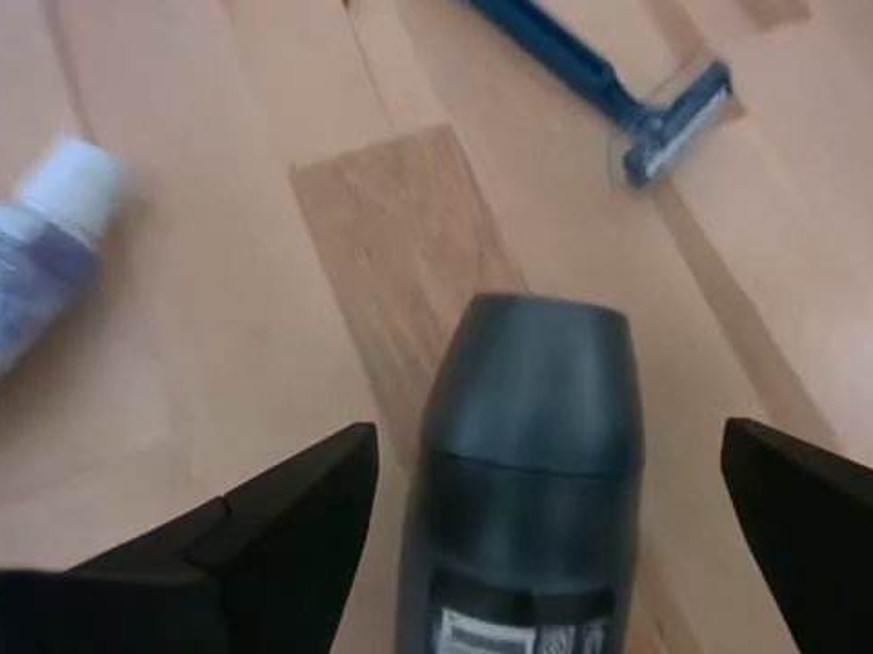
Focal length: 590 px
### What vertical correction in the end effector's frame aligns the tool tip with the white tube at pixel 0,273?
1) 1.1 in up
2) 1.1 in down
1

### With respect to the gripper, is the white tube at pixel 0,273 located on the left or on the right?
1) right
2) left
2

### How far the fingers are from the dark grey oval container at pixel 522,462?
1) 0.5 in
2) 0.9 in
1

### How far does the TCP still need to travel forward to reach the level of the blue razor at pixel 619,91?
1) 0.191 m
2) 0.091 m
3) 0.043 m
2

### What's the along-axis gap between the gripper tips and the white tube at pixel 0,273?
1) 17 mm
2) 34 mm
1

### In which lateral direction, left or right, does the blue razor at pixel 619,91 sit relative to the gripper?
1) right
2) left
1

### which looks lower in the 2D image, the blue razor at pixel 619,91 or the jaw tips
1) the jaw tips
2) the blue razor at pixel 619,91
1

